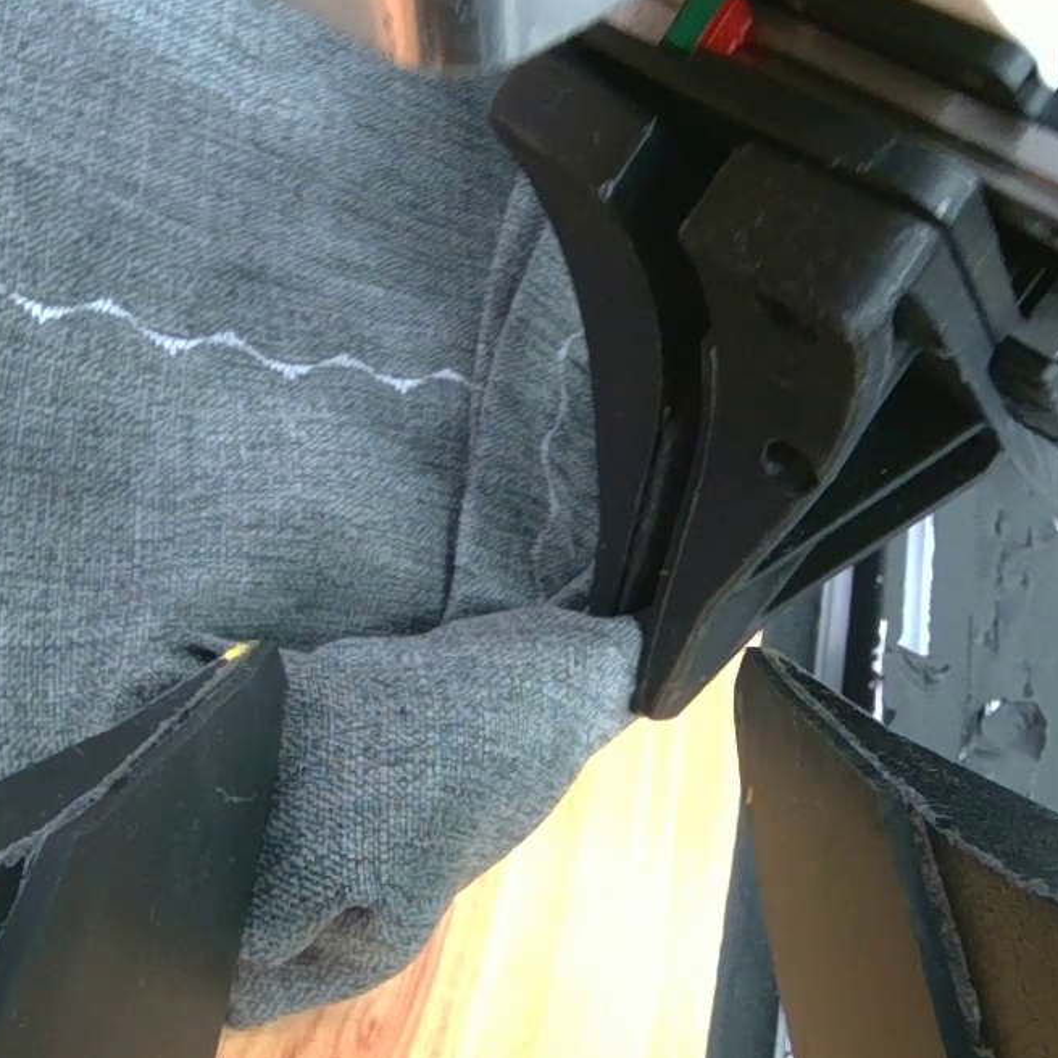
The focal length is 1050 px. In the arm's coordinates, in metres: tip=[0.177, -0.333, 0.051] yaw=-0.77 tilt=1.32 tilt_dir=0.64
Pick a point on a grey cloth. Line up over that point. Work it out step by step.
Grey cloth: pixel (34, 283)
Spot straight below the gripper: (471, 696)
Offset right in the picture ≈ -0.069 m
Offset up in the picture ≈ 0.064 m
Picture right, in the arm's axes = (cos(yaw), sin(yaw)) = (cos(-0.77), sin(-0.77)) = (0.718, -0.696)
Picture up, in the arm's axes = (-sin(yaw), cos(yaw)) = (0.696, 0.718)
Move = offset right × picture right + offset up × picture up = -0.069 × (0.718, -0.696) + 0.064 × (0.696, 0.718) = (-0.005, 0.094) m
New position = tip + move = (0.177, -0.333) + (-0.005, 0.094) = (0.172, -0.239) m
Distance to move = √((-0.005)² + 0.094²) = 0.094 m
Lined up before the move (within 0.02 m)? 0.094 ≥ 0.02, so no
